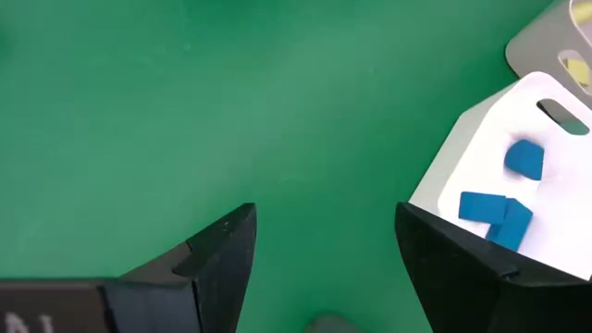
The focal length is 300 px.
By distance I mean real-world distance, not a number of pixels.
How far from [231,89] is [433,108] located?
214 millimetres

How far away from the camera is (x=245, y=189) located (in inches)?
10.85

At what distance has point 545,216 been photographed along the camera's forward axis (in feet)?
0.992

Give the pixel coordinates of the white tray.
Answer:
(481,158)

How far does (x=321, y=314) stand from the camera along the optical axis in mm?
280

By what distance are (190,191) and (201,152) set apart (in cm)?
3.6

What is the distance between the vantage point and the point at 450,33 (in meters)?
0.340

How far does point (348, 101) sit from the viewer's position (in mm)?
305

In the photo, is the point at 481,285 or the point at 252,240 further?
the point at 252,240

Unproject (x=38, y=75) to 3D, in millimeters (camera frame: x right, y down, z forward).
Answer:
(-218, -79, 248)

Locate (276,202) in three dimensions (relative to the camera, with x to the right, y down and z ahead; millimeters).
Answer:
(-21, 30, 280)

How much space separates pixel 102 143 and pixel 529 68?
17.48 inches

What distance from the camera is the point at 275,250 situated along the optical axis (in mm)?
276

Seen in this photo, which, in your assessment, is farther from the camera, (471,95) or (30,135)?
(471,95)

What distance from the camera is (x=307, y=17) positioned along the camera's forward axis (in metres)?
0.305

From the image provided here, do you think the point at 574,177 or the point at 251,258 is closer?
the point at 251,258

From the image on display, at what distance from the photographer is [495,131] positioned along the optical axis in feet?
1.065

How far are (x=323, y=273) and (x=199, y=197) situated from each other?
0.135 metres
